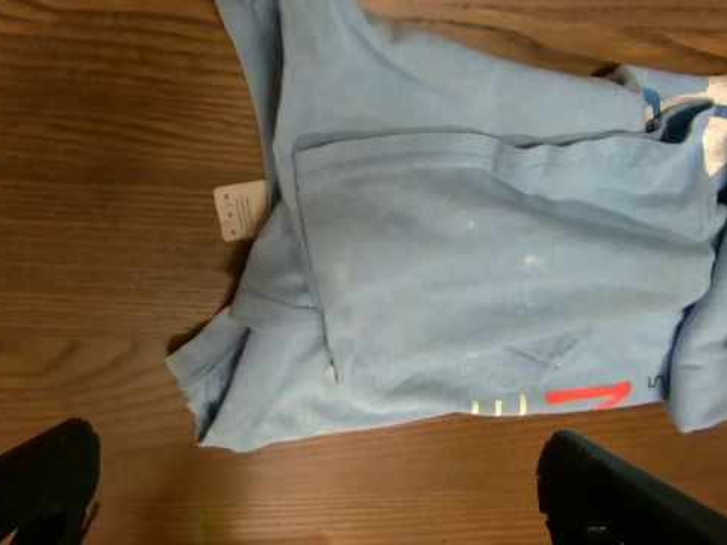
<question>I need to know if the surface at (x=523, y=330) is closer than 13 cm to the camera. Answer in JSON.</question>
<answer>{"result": false}</answer>
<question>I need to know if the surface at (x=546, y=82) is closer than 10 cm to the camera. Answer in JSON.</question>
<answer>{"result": false}</answer>
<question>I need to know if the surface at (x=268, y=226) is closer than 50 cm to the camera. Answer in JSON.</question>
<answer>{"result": true}</answer>
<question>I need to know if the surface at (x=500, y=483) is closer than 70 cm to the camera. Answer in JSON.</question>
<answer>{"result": true}</answer>
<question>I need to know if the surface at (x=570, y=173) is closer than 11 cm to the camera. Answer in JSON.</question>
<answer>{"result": false}</answer>
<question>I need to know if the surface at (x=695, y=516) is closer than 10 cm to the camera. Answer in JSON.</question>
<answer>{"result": true}</answer>
